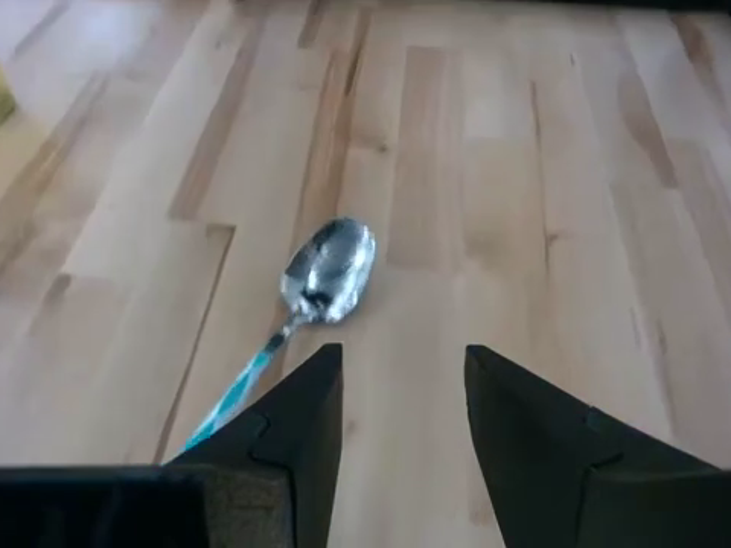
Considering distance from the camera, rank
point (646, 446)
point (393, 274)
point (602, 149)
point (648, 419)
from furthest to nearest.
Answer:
point (602, 149) → point (393, 274) → point (648, 419) → point (646, 446)

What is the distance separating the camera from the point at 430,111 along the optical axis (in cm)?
34.4

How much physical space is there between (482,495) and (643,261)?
16.0 centimetres

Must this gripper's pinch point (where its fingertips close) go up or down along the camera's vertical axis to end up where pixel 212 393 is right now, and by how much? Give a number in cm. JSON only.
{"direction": "down", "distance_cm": 3.5}

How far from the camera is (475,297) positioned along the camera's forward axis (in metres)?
0.258

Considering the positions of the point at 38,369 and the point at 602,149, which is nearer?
the point at 38,369

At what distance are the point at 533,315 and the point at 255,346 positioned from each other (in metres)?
0.141

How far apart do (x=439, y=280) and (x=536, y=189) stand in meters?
0.095

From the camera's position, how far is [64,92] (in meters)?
0.352

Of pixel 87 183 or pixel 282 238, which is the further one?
pixel 87 183

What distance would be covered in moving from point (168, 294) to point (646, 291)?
252mm

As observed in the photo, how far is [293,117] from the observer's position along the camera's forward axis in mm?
338

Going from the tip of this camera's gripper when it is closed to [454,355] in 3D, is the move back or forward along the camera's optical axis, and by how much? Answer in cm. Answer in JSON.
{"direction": "forward", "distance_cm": 12.9}

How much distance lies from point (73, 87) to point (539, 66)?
0.347m

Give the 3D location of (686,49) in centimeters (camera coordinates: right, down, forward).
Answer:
(25.6, -17.9, 39.4)

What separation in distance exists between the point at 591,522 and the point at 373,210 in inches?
9.55

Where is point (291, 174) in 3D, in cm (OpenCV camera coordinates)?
(-4.6, -6.2, 30.7)

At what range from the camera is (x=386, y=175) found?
0.307 meters

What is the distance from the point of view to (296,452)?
0.061m

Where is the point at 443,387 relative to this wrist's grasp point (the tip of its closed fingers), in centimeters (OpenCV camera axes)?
(2.7, 3.3, 12.0)

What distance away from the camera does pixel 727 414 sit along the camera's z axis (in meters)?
0.223

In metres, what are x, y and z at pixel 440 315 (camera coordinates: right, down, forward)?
(0.038, 0.021, 0.251)

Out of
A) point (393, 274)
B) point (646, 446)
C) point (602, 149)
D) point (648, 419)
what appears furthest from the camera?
point (602, 149)

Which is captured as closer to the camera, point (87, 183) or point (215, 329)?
point (215, 329)

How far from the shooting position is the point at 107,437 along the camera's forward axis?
213mm

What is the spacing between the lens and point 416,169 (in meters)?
0.311

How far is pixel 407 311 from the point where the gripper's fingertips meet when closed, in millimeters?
143
